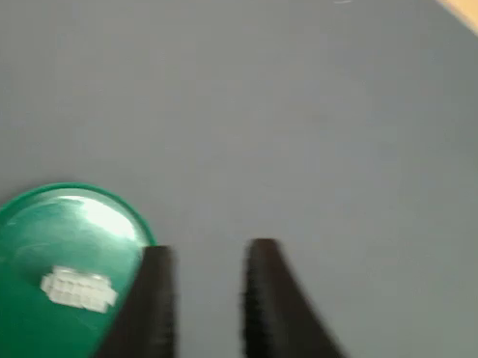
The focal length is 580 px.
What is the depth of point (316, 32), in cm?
28.7
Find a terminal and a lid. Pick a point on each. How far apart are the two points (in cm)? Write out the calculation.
Terminal: at (76, 289), depth ≈ 24.2 cm
Lid: at (17, 241), depth ≈ 25.5 cm
Difference in the image plane ≈ 3.3 cm
Depth difference = 25.5 − 24.2 = 1.3 cm
Straight-line distance = √(difference in the image plane² + depth difference²) = √(3.3² + 1.3²) = 3.5 cm
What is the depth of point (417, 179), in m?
0.294
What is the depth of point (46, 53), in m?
0.264
